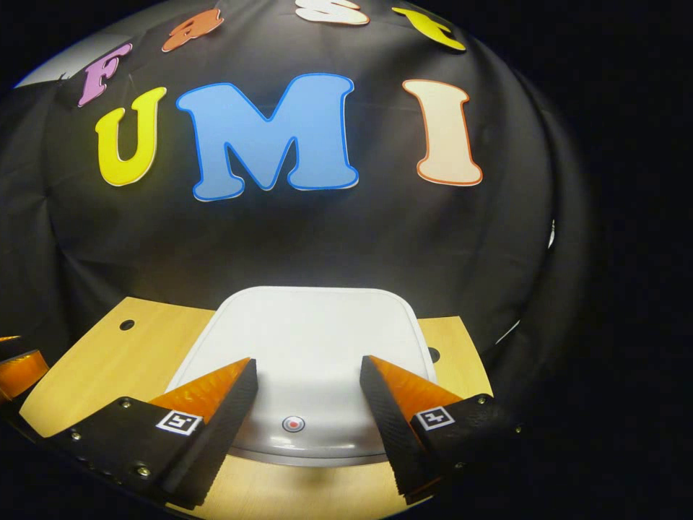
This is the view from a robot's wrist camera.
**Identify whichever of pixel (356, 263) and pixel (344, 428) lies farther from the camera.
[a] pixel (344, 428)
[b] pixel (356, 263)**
b

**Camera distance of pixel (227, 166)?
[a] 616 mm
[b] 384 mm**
b

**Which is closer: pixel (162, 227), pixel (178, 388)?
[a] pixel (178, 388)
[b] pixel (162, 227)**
a

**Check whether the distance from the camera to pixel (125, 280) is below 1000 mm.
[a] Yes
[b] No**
a

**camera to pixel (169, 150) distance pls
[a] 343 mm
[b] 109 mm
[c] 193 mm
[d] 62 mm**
a

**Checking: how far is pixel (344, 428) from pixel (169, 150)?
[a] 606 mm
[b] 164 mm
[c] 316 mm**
a

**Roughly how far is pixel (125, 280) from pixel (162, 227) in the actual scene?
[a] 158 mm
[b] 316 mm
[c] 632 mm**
b

